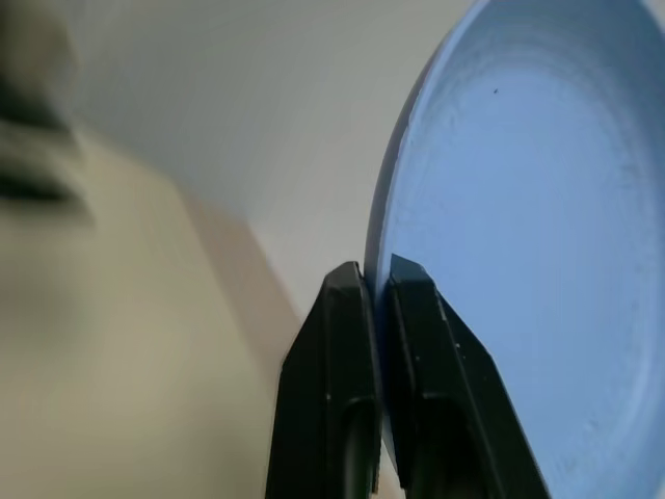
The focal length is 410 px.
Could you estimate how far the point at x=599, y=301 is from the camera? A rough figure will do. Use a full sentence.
Measured from the camera, the point at x=599, y=301 is 0.17 m away.
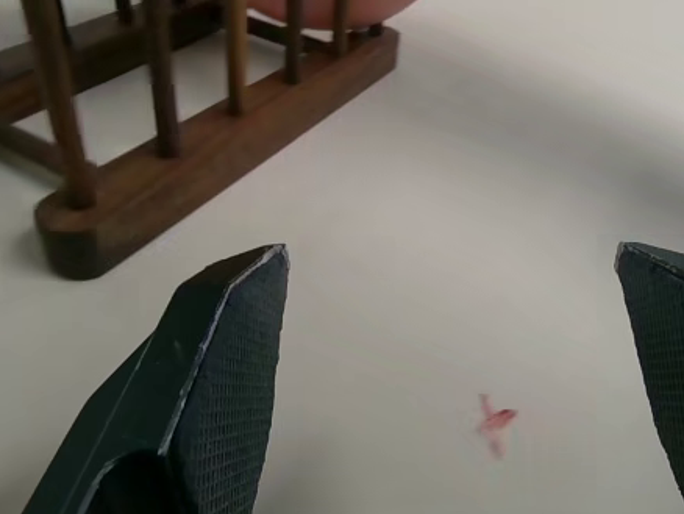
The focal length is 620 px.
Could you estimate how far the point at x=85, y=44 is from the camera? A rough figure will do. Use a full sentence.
Measured from the camera, the point at x=85, y=44 is 0.27 m away.
